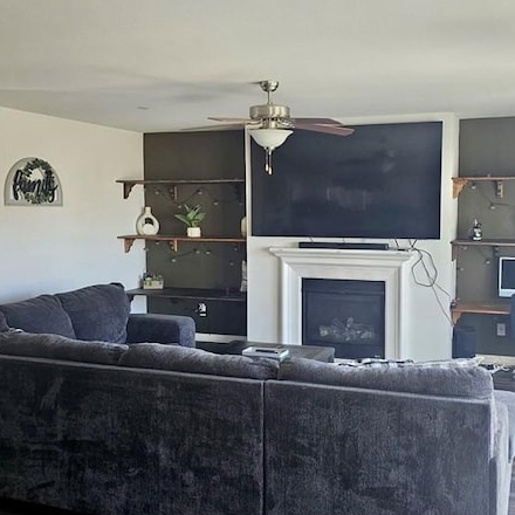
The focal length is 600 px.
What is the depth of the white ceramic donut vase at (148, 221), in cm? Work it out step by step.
Endpoints: (147, 206), (147, 236)
Real span ≈ 35.7 cm
Span in the image = 236 − 206 = 30 px
Distance from the camera = focal length × real span / span in the image = 600 × 35.7 / 30 = 714.0 cm
